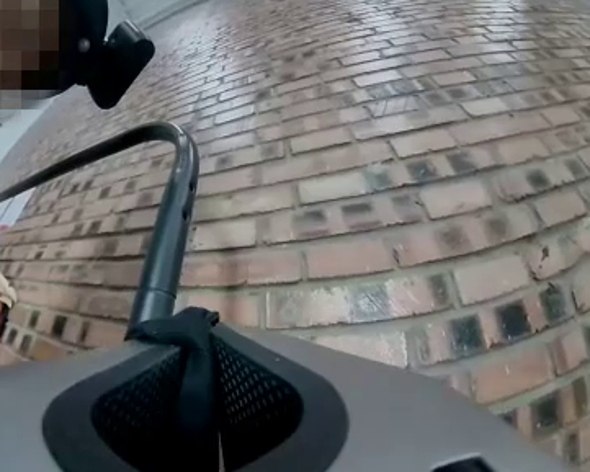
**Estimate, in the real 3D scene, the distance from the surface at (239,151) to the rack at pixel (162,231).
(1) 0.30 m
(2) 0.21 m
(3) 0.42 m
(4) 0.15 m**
(3)

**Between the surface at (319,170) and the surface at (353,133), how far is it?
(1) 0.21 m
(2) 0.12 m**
(2)

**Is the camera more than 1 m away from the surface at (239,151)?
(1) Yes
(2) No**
(2)

